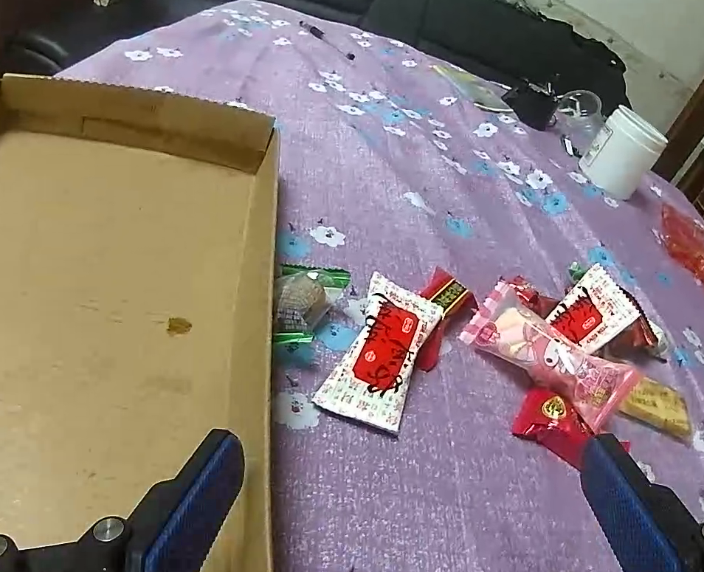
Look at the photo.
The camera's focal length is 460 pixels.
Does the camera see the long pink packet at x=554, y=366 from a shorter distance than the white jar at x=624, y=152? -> yes
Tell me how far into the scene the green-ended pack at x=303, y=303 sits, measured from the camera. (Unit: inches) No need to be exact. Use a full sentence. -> The green-ended pack at x=303, y=303 sits 8 inches from the camera.
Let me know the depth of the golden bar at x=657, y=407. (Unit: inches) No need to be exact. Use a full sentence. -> The camera's distance to the golden bar at x=657, y=407 comes out to 9 inches.
